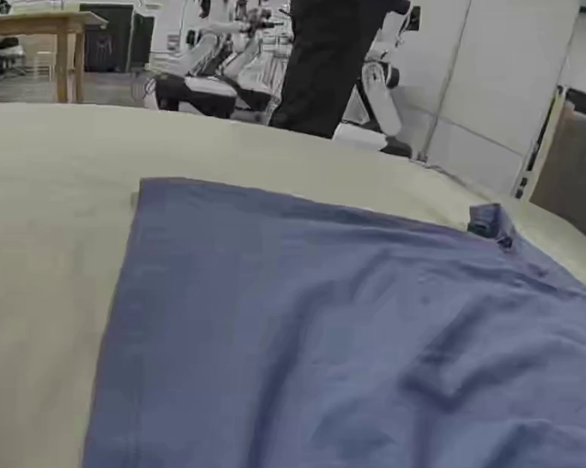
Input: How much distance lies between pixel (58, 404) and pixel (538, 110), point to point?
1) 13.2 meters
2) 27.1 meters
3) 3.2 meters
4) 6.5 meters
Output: 3
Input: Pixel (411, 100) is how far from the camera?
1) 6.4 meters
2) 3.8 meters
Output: 2
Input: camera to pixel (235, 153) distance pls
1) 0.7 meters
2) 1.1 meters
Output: 1
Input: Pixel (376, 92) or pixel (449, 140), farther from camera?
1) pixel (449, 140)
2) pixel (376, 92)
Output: 1
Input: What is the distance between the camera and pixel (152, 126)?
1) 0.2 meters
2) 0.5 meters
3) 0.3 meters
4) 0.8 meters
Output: 4
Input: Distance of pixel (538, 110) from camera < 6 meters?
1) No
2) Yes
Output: 2
